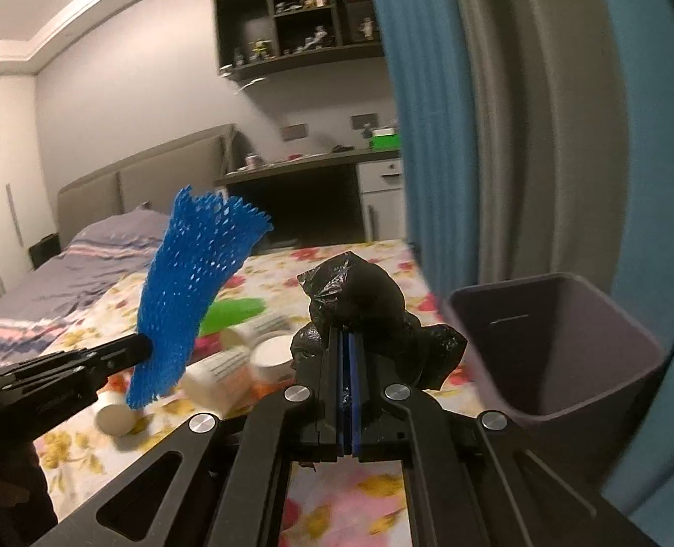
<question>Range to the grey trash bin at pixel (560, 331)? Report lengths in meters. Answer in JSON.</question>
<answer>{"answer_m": 0.383}</answer>
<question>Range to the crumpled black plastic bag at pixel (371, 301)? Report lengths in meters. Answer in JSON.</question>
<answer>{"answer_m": 0.121}</answer>
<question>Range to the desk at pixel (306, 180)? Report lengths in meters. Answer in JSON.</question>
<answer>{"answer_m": 1.593}</answer>
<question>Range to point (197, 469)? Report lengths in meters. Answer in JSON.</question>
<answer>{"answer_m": 0.053}</answer>
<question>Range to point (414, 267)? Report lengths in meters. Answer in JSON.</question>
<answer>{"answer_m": 0.554}</answer>
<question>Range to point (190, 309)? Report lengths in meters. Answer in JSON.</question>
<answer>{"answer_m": 0.201}</answer>
